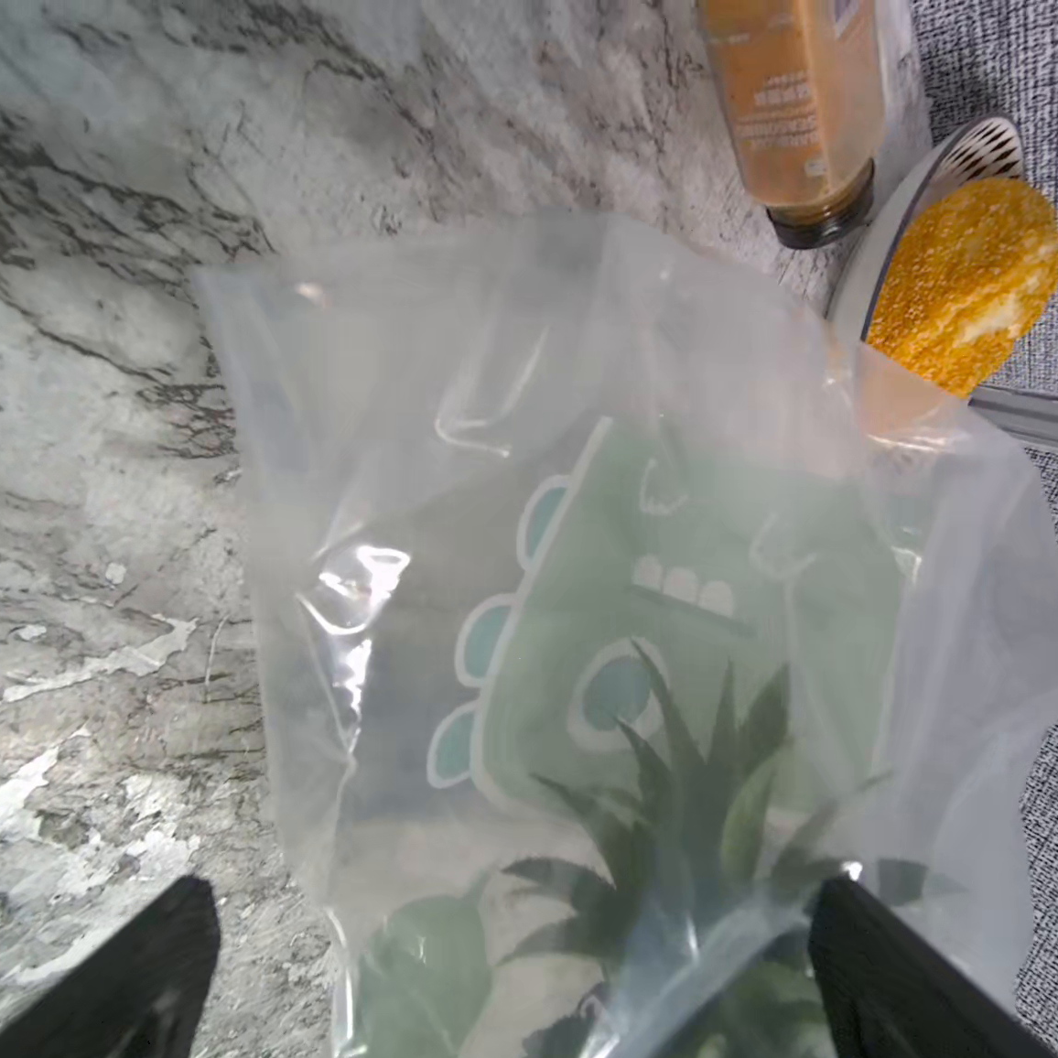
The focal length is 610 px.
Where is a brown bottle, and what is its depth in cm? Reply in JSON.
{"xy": [792, 51], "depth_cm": 21.3}
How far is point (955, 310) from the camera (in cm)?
32.7
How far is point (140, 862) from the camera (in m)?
0.204
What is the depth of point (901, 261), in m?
0.337
